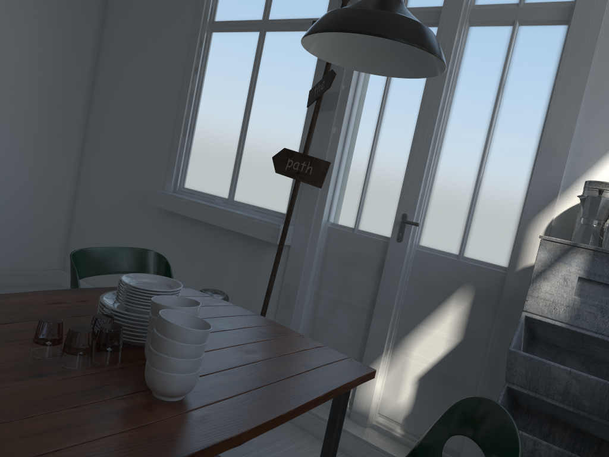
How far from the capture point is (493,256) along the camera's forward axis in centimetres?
292

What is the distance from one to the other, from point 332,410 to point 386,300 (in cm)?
129

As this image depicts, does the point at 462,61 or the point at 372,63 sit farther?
the point at 462,61

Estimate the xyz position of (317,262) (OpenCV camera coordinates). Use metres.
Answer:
(0.09, 0.17, 3.60)

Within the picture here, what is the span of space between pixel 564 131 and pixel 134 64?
3815 millimetres

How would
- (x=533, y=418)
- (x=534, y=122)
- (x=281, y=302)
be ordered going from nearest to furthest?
(x=533, y=418) < (x=534, y=122) < (x=281, y=302)

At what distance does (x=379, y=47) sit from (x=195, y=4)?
2.46m

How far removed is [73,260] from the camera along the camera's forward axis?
253 cm

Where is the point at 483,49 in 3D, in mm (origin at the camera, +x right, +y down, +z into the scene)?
(1016, -1070, 2997)

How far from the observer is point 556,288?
206 centimetres

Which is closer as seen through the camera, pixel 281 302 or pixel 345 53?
pixel 345 53

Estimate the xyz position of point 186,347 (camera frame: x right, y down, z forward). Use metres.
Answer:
(-0.29, 0.27, 1.31)

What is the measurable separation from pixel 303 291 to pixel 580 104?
1.99 m

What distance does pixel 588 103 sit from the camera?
8.55 feet

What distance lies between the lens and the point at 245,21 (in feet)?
13.6

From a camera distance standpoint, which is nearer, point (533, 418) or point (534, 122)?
point (533, 418)

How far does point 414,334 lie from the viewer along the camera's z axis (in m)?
3.16

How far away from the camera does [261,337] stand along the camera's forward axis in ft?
6.65

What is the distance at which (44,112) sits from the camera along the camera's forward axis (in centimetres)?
501

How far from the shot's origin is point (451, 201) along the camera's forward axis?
3.07 metres

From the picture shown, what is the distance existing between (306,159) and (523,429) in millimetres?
1972

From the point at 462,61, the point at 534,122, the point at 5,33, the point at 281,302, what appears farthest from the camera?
the point at 5,33

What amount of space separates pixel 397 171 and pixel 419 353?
112cm
